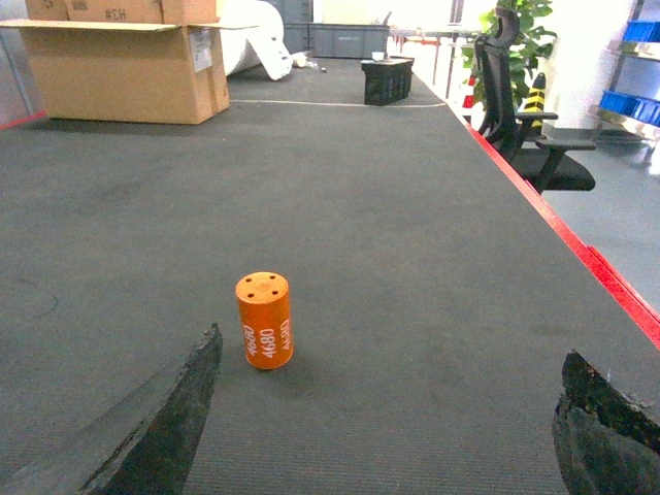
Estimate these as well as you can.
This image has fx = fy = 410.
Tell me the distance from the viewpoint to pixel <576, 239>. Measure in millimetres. It's 623 millimetres away.
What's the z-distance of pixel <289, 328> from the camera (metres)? 0.374 metres.
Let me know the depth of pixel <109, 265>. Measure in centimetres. Somewhere near 53.1 centimetres.
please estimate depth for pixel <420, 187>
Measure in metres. I'd estimate 0.797 metres.
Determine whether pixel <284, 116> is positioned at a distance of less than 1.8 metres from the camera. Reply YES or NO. YES
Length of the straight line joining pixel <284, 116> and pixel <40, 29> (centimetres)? Around 65.2 centimetres, point to point.
